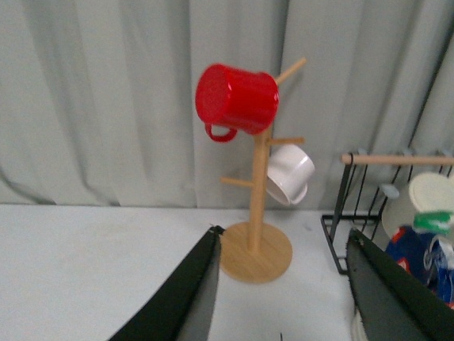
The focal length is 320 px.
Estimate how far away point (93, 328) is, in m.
0.401
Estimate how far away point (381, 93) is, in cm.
47.4
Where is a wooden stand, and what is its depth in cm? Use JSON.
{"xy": [257, 253], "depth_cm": 50.0}
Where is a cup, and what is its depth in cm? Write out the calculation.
Pixel: (237, 100)
Endpoints: (195, 98), (274, 114)
Span in the image = √((274 - 195)² + (114 - 98)²) = 81 px
Physical span ≈ 8.9 cm
Depth = focal length × physical span / span in the image = 320 × 8.9 / 81 = 35.2 cm
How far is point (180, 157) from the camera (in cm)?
51.9
